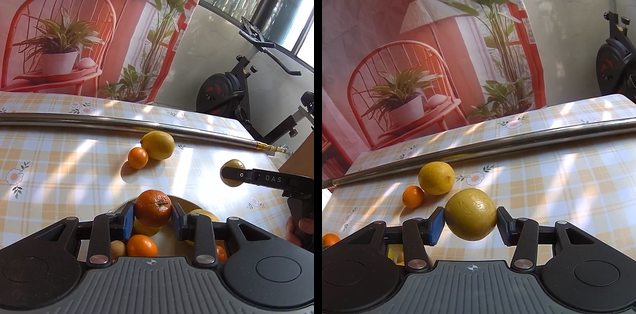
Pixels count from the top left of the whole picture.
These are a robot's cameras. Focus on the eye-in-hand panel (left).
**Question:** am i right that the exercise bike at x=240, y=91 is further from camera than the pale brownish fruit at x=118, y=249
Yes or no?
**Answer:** yes

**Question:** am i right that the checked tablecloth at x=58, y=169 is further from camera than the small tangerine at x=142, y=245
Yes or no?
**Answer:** yes

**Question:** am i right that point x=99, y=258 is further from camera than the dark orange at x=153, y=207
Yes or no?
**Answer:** no

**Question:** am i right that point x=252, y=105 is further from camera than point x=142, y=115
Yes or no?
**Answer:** yes

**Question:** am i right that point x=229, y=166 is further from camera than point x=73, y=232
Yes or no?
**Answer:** yes

